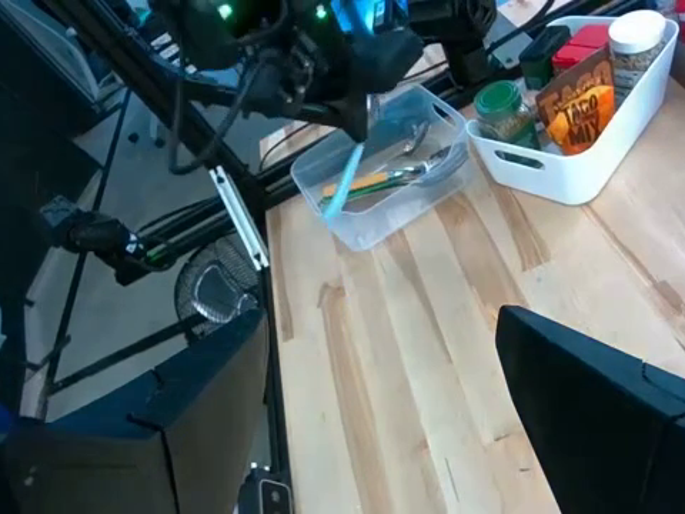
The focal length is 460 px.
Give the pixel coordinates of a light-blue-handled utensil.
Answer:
[344, 176]

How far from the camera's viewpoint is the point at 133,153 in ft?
10.410

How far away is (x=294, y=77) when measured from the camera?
0.383 meters

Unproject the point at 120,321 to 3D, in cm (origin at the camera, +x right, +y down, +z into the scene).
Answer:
(-103.6, 30.3, 217.9)

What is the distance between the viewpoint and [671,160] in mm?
452

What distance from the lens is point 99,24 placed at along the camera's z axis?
1.595 ft

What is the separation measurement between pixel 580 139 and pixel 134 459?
1.635ft

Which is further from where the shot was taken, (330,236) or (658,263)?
(330,236)

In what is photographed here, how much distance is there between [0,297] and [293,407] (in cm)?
266.9

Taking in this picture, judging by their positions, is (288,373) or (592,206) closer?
(592,206)

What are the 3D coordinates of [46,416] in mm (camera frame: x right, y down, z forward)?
(-1295, 696, 2036)

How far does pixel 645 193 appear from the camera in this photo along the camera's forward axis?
44.6 centimetres

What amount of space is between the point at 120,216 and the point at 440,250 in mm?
2645

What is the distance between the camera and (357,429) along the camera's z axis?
1.477 ft

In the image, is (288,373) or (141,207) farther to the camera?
(141,207)

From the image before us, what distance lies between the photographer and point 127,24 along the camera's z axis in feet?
1.681

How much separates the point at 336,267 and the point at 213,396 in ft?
1.664

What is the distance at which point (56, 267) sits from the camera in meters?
2.787

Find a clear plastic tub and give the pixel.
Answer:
(381, 199)
